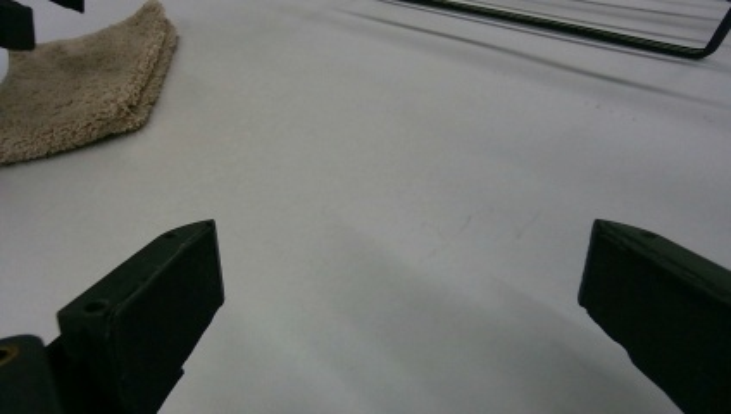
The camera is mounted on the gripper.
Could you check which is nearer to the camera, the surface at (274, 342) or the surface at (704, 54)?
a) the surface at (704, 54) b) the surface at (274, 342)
b
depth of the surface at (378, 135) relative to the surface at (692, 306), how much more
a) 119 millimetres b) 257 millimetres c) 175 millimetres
a
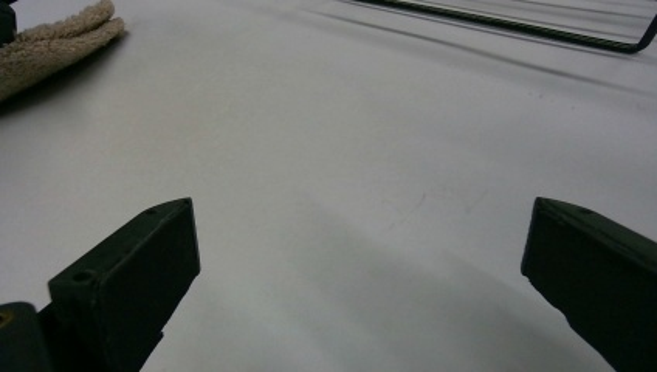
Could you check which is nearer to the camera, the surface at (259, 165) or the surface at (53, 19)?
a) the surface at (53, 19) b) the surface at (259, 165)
b
